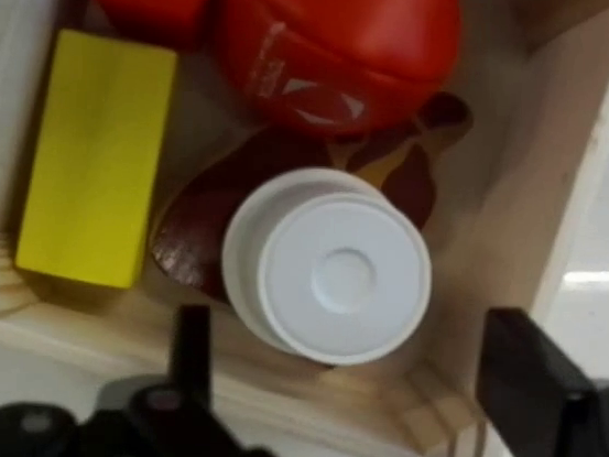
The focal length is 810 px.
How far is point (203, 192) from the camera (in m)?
0.221
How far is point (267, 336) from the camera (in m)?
0.182
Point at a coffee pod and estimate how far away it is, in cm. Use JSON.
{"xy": [346, 274], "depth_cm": 17.3}
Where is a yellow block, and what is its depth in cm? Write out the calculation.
Position in the image: (96, 160)
Edges: (73, 281), (119, 40)
Apparent size = √((119 − 73)² + (281 − 40)²) = 245 px
Actual size ≈ 6.1 cm
Depth = focal length × actual size / apparent size = 810 × 6.1 / 245 = 20.2 cm
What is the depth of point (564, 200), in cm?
17.4
